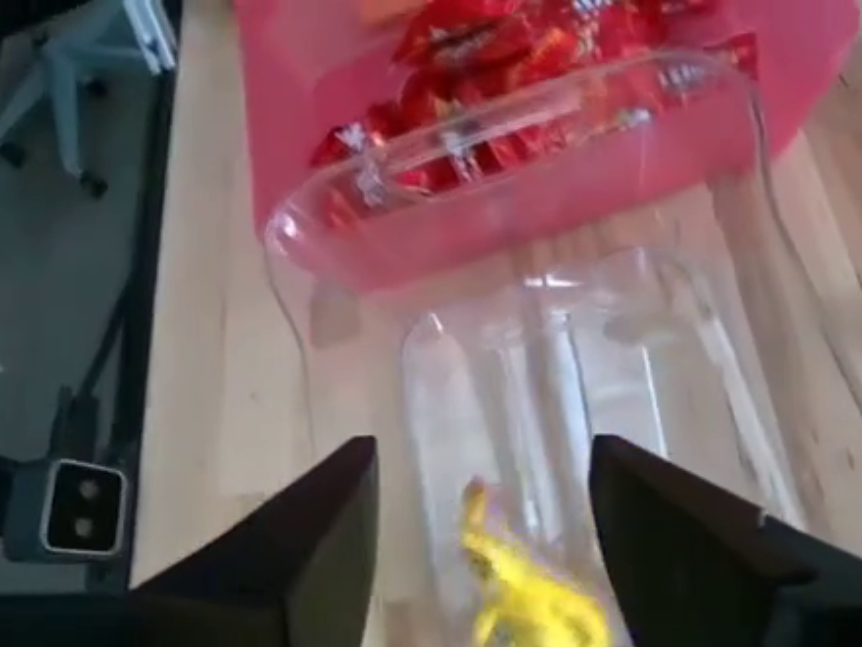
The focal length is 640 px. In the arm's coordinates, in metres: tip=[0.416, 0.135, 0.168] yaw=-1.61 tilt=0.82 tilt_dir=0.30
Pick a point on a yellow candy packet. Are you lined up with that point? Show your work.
Yellow candy packet: at (529, 600)
Where the gripper would land if it went straight down: (603, 555)
Error right in the image ≈ -0.023 m
Error up in the image ≈ -0.018 m
Image right, in the arm's axes = (cos(yaw), sin(yaw)) = (cos(-1.61), sin(-1.61)) = (-0.039, -0.999)
Image up, in the arm's axes = (-sin(yaw), cos(yaw)) = (0.999, -0.039)
Move = error right · image right + error up · image up = -0.023 · (-0.039, -0.999) + (-0.018) · (0.999, -0.039) = (-0.017, 0.024) m
Goal = tip + move = (0.416, 0.135) + (-0.017, 0.024) = (0.399, 0.159) m
Distance to move = √((-0.017)² + 0.024²) = 0.029 m
Lined up (within 0.02 m)? 0.029 ≥ 0.02, so no
